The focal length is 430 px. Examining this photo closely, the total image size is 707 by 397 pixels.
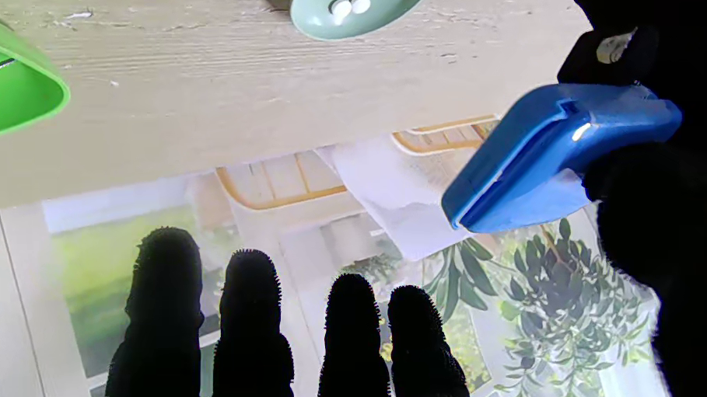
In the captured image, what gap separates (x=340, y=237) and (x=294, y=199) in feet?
0.29

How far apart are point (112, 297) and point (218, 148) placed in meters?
0.22

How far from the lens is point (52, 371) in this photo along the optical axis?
0.47m

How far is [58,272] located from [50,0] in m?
0.39

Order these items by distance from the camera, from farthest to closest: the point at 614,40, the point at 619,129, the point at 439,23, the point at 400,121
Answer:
the point at 400,121, the point at 439,23, the point at 614,40, the point at 619,129

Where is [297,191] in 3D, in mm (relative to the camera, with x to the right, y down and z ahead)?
(-83, -10, 635)

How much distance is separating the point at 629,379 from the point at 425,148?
54.4cm

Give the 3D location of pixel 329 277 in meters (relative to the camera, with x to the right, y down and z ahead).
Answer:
(-0.034, 0.113, 0.604)

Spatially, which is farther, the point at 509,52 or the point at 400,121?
the point at 400,121

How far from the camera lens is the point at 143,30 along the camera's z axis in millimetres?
269

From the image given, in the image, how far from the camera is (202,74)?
339 millimetres

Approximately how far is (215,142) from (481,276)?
18.09 inches

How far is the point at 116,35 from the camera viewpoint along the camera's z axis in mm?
265

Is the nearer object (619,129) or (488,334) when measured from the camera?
(619,129)

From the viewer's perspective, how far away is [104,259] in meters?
0.52

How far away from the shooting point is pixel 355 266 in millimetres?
622

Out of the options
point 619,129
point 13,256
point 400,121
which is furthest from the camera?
point 400,121

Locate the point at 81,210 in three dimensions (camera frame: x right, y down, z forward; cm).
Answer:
(-33.4, 1.5, 52.9)

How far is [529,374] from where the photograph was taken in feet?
2.17

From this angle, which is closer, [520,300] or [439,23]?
[439,23]

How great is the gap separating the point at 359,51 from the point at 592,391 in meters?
0.68

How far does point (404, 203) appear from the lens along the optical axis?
683 millimetres

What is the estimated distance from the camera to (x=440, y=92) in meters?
0.57
